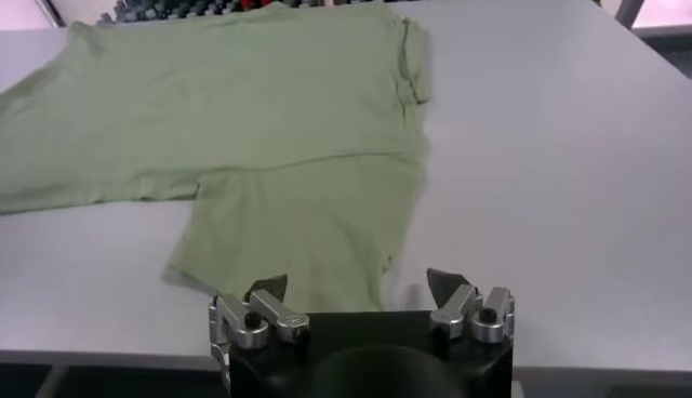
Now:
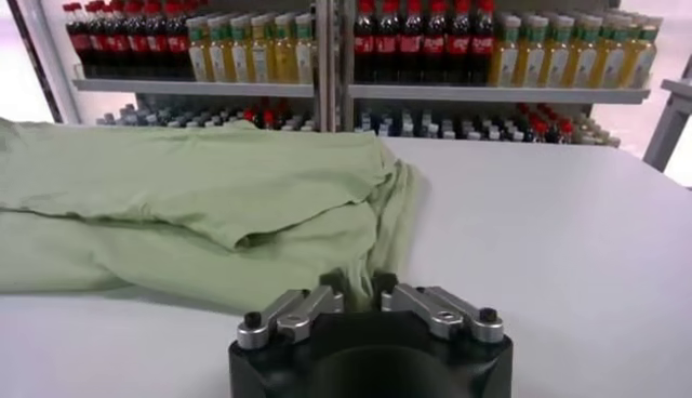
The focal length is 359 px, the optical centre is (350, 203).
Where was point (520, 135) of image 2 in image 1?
out of view
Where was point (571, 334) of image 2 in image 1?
[515, 105]
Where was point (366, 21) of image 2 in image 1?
out of view
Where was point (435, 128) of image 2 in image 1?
out of view
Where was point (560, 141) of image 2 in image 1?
out of view
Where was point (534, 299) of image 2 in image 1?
[497, 92]
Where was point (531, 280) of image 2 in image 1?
[496, 83]
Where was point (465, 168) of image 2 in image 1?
[457, 20]
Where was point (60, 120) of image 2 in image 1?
[63, 26]
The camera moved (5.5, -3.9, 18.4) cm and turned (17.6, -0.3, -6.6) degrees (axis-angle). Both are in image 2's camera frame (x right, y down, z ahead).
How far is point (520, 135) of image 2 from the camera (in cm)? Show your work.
Match in image 1: out of view, so can't triangulate
Depth by eye ~ 113.1 cm
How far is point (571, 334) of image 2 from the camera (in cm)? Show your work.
Match in image 1: (515, 105)
Lens distortion: small
Without the rotation = (515, 105) rotated by (-17.6, 0.3, 6.6) degrees = (516, 236)
Disparity in y = 236 - 334 = -98 px
Pixels from centre = 236 - 203 = 33 px
Depth = (focal length * move down - pixels from centre * move ahead) / disparity = (359 * (-3.9) - 33 * 18.4) / (-98) = (-1400.1 - 607.2) / (-98) = -2007.3 / (-98) = 20.5 cm
